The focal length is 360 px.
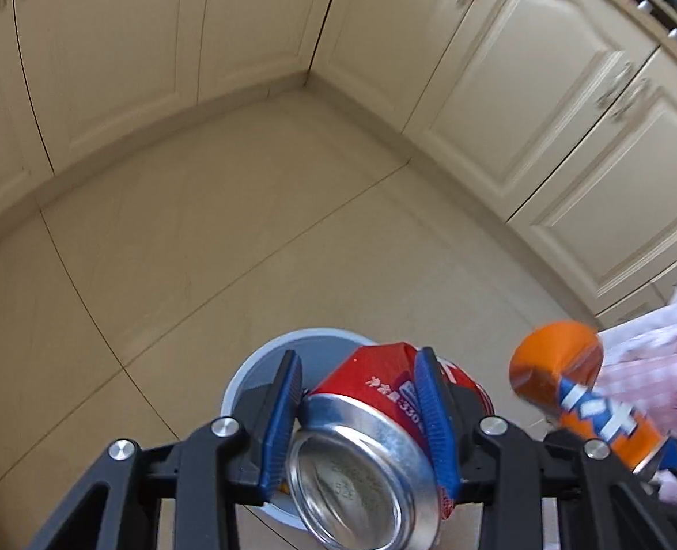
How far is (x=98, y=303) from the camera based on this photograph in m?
0.60

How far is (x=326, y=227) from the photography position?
0.85 meters

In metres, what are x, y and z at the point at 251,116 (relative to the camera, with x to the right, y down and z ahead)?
(-0.272, -0.486, 0.992)

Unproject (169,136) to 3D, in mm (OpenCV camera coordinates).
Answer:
(-479, -383, 859)

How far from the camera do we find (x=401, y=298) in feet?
2.64

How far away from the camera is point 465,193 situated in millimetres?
985

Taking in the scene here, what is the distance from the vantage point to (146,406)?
21.21 inches

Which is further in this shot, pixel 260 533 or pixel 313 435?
pixel 260 533

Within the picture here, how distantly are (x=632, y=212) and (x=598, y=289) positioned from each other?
26.7 centimetres

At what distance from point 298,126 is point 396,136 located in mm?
307

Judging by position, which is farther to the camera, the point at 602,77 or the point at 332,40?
the point at 332,40

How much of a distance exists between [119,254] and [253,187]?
36.6 centimetres

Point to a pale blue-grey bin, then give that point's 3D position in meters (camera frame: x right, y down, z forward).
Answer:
(261, 365), at (-0.090, 0.106, 0.400)

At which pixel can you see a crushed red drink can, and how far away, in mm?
[370,437], 92 mm

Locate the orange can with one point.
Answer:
[575, 374]

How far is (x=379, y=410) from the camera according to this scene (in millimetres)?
95

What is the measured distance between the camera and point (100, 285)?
2.025 feet

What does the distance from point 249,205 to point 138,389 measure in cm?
48.3

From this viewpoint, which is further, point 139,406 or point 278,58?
point 278,58

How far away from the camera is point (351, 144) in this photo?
1.04 meters
